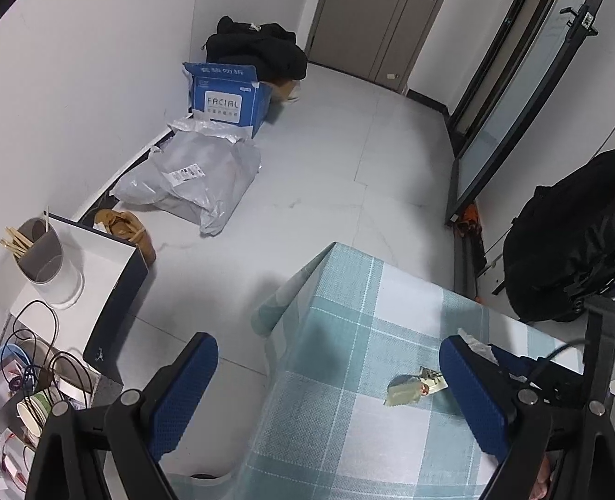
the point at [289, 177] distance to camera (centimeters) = 98
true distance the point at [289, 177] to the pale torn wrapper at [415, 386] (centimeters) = 88
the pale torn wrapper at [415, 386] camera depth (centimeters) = 19
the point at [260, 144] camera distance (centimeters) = 107
